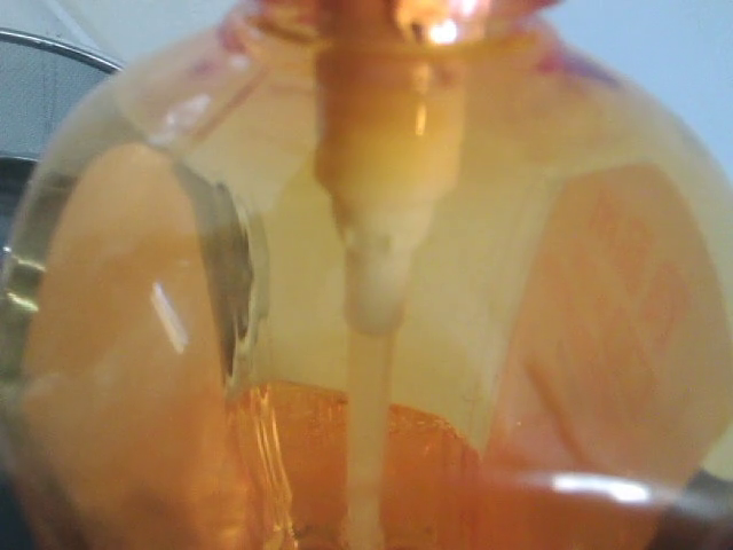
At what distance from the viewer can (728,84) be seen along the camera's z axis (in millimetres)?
343

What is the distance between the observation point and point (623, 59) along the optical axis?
14.97 inches

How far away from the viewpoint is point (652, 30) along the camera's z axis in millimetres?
361

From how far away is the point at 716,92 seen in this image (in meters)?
0.348

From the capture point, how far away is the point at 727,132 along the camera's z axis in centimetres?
35.2

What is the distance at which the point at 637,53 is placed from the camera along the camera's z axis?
0.372 metres

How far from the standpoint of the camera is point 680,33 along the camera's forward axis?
1.148 ft
